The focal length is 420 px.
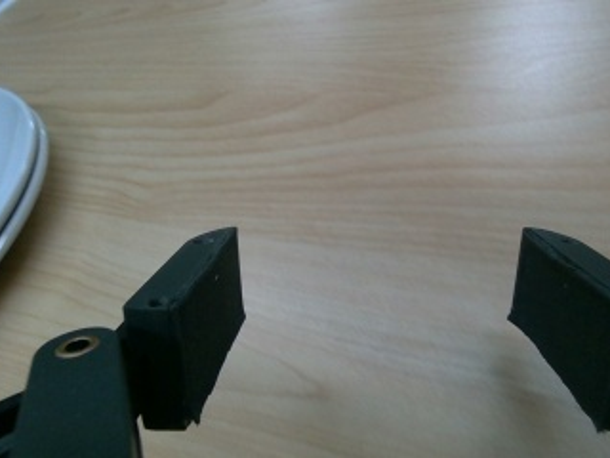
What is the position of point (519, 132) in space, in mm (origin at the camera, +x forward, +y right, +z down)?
(155, 84, -38)

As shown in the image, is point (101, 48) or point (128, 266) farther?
point (101, 48)

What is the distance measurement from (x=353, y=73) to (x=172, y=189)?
103 millimetres

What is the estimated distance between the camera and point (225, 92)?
8.87 inches

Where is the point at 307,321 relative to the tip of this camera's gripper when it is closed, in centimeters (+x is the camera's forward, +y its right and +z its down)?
(2.6, -1.8, 2.4)

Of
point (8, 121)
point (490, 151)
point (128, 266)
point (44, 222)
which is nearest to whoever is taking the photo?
point (490, 151)

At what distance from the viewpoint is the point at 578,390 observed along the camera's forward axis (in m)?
0.071

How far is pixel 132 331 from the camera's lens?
69 millimetres

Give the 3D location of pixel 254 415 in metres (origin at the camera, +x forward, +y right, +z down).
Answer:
(0.125, -0.015, 0.056)

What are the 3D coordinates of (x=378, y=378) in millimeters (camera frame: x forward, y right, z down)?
(120, 22, 44)

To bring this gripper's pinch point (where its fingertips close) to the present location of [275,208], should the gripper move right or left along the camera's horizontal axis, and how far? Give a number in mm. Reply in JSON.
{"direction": "left", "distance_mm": 31}

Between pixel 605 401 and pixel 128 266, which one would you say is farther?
pixel 128 266

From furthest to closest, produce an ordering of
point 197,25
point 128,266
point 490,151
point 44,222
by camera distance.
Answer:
point 197,25, point 44,222, point 128,266, point 490,151

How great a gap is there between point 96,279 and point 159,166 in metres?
0.060

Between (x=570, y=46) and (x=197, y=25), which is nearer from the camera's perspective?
(x=570, y=46)

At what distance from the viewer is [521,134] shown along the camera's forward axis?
15.4 cm

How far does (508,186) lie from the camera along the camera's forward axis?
0.143m

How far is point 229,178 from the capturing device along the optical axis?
0.187 m

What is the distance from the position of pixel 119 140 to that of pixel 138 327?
0.185m

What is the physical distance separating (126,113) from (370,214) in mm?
162

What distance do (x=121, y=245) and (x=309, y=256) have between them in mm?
85

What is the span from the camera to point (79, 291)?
174mm

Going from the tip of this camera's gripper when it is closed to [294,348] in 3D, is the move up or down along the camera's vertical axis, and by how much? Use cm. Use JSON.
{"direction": "down", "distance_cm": 3.2}

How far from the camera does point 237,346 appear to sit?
0.139m

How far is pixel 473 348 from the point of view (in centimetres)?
11.6

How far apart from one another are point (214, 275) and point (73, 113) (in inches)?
8.79

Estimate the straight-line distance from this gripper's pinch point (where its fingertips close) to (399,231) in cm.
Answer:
3.8
